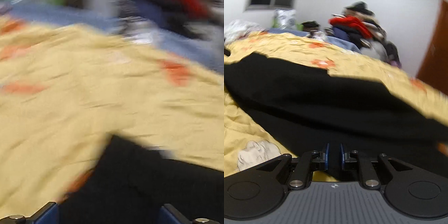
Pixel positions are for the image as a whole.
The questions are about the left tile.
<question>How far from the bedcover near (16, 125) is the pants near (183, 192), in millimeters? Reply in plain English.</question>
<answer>In the real scene, the pants near (183, 192) and the bedcover near (16, 125) are separated by 240mm, point to point.</answer>
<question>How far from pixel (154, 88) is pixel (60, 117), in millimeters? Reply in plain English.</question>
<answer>In the real scene, pixel (60, 117) and pixel (154, 88) are separated by 229mm, point to point.</answer>
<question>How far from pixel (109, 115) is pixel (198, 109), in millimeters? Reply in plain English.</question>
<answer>In the real scene, pixel (198, 109) and pixel (109, 115) are separated by 194mm, point to point.</answer>
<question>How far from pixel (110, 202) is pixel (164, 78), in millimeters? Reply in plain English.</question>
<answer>In the real scene, pixel (164, 78) and pixel (110, 202) are separated by 418mm, point to point.</answer>
